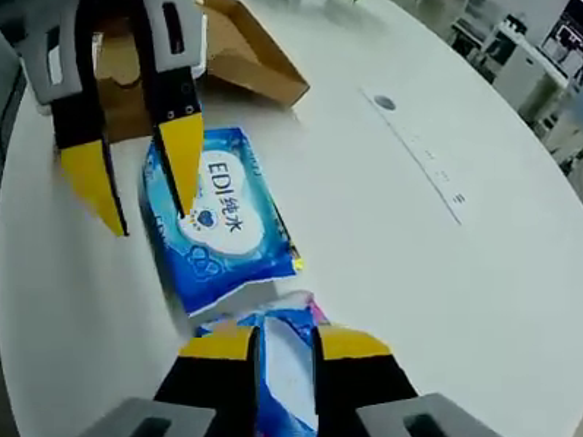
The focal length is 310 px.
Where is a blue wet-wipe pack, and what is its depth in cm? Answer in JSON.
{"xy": [230, 244], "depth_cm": 25.2}
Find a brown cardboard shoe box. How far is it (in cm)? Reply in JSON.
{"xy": [252, 47], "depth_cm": 47.9}
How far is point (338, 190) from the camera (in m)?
0.36
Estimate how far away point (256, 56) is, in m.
0.47
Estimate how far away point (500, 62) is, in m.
2.48
